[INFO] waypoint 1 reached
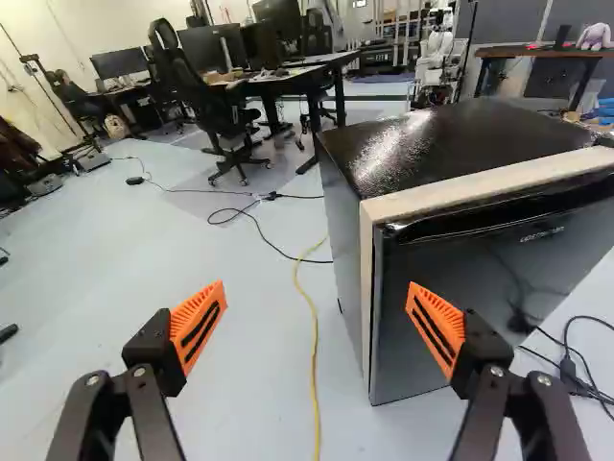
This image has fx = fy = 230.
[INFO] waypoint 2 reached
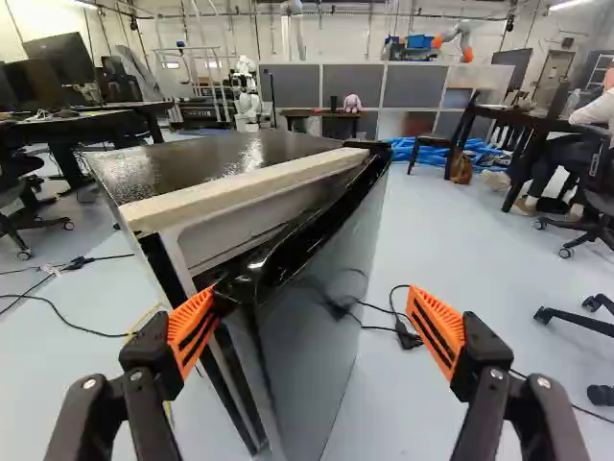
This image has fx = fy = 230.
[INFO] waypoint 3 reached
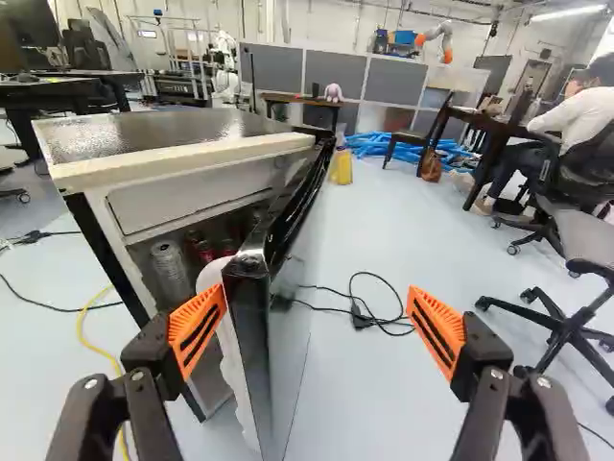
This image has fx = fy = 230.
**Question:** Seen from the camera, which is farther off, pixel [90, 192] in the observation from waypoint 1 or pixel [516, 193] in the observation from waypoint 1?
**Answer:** Pixel [90, 192] in the observation from waypoint 1

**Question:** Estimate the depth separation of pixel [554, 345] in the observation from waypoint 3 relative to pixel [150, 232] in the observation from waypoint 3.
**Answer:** 49 cm

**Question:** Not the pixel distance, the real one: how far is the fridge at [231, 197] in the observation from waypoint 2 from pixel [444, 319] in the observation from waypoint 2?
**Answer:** 26 cm

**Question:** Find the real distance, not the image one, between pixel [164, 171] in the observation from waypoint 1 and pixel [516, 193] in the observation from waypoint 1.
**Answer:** 338 cm

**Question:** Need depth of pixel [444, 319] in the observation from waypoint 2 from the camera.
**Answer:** 14 cm

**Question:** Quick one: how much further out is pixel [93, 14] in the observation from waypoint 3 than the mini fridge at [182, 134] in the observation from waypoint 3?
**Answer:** 386 cm

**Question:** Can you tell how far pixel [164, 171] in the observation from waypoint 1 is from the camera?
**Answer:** 280 cm

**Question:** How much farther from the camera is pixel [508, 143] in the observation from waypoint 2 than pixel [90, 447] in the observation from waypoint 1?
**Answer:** 349 cm

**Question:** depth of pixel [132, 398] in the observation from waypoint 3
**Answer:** 9 cm

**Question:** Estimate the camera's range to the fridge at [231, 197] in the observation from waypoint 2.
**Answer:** 29 cm

